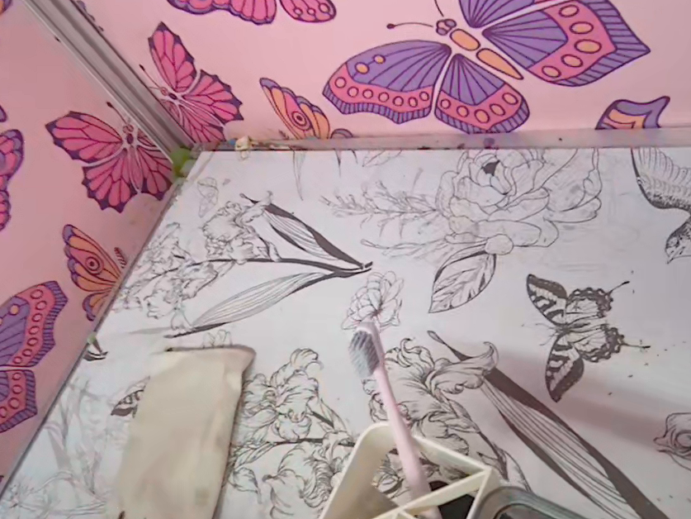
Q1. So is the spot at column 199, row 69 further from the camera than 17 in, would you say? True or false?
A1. True.

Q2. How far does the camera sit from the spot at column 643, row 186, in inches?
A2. 17.3 in.

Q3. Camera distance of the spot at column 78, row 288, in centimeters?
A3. 72.4 cm.

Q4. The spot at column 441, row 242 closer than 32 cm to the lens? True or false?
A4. False.

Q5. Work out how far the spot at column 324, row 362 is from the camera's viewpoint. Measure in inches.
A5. 19.0 in.

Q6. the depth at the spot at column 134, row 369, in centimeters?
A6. 58.8 cm.

